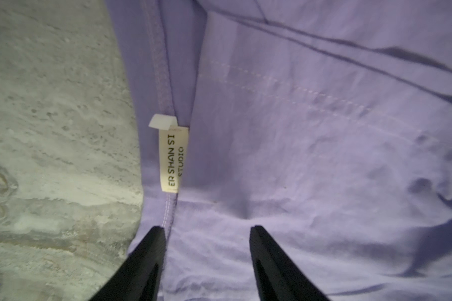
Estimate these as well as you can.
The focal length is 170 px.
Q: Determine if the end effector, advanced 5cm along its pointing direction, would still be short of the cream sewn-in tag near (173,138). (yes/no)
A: no
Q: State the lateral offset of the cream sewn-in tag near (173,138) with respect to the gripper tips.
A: left by 1.9cm
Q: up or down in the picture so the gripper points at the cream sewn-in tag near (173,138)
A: up
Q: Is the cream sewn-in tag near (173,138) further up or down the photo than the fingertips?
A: up
